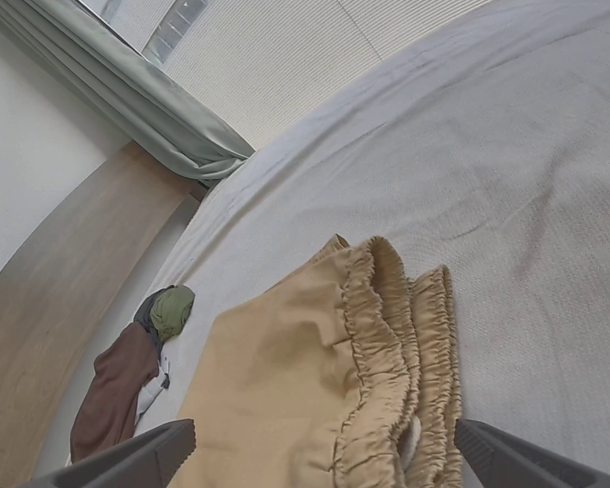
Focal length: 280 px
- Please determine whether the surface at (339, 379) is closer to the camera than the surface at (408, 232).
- Yep.
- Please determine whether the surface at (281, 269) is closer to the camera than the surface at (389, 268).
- Nope.
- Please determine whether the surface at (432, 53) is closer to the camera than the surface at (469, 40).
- Nope.
